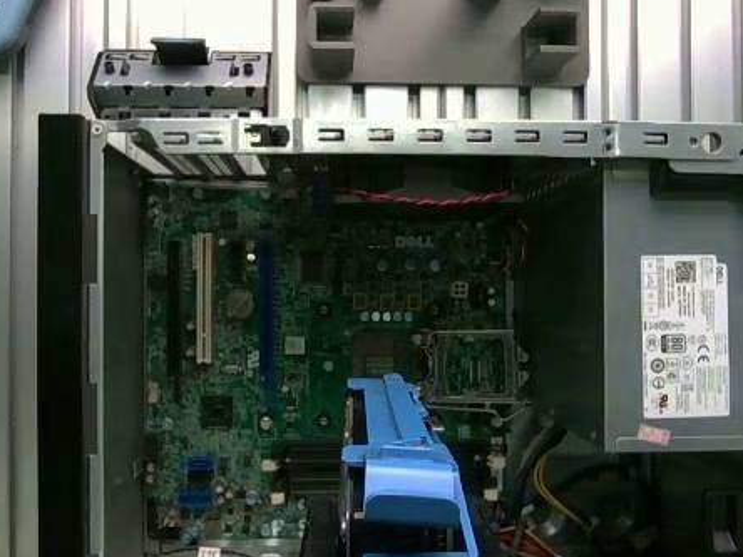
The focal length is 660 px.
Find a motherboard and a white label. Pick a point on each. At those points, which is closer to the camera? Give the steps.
Motherboard: pixel (280, 296), depth ≈ 44.7 cm
White label: pixel (685, 288), depth ≈ 31.4 cm
Depths: 31.4 < 44.7
Closer to the camera: white label
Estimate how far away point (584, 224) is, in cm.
33.7
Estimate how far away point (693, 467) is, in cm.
41.0
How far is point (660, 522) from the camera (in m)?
0.452
